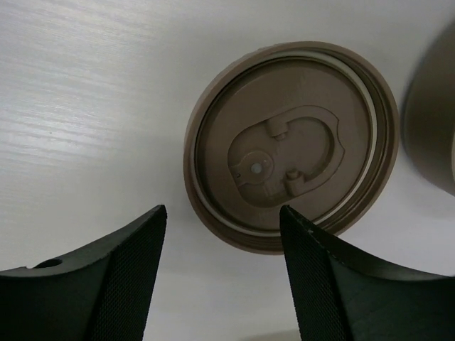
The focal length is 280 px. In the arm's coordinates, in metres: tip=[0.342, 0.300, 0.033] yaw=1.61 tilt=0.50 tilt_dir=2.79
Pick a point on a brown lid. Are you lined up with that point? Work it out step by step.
Brown lid: pixel (293, 128)
Where the gripper would land: (217, 203)
Error right in the image ≈ 0.042 m
Error up in the image ≈ 0.041 m
Image right, in the arm's axes = (cos(yaw), sin(yaw)) = (cos(1.61), sin(1.61)) = (-0.039, 0.999)
Image up, in the arm's axes = (-sin(yaw), cos(yaw)) = (-0.999, -0.039)
Move = error right * image right + error up * image up = 0.042 * (-0.039, 0.999) + 0.041 * (-0.999, -0.039) = (-0.043, 0.040) m
Target = tip + move = (0.342, 0.300) + (-0.043, 0.040) = (0.299, 0.340) m
Distance to move = sqrt((-0.043)^2 + 0.040^2) = 0.059 m
Lined up (within 0.02 m)? 0.059 >= 0.02, so no
